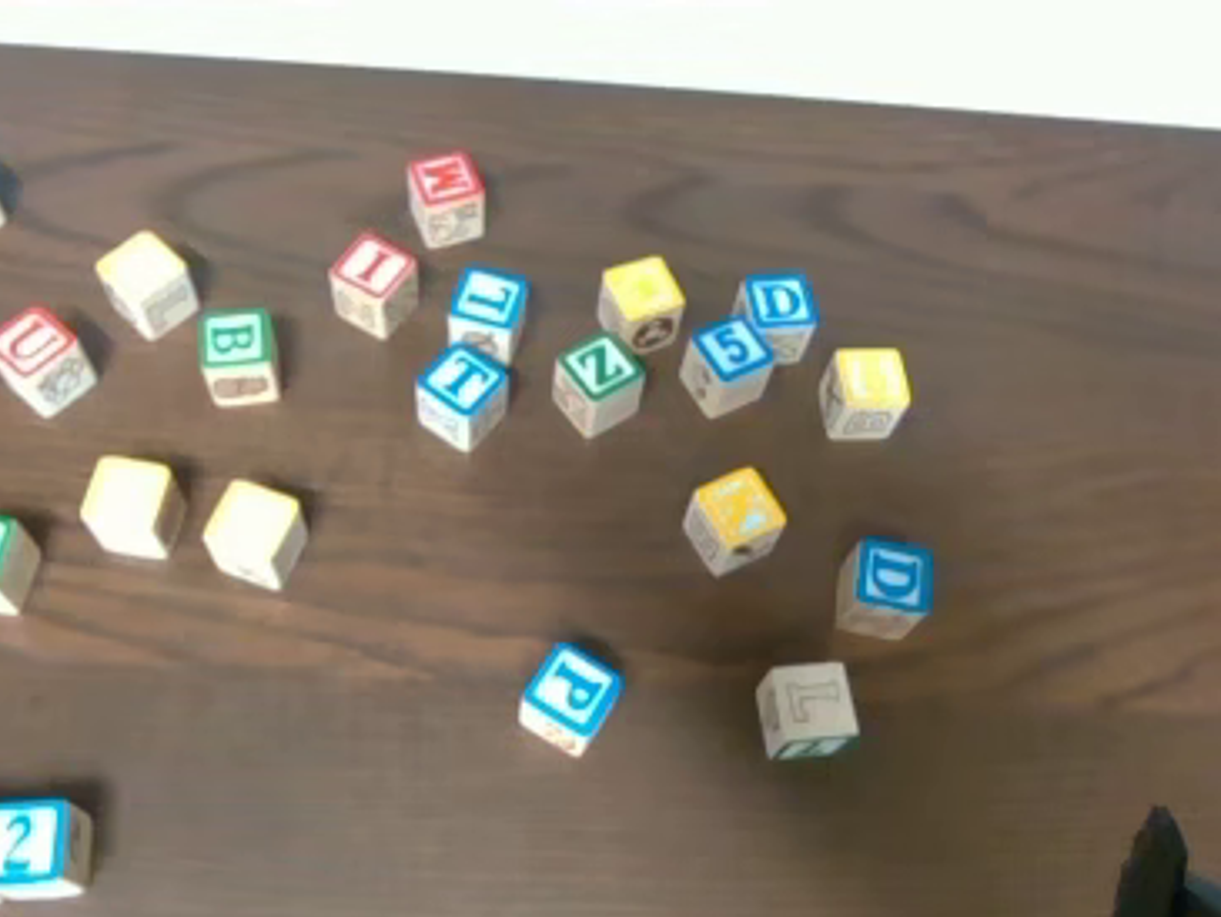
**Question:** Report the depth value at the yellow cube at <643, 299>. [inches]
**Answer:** 19.7 in

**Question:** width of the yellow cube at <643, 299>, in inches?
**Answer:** 1.5 in

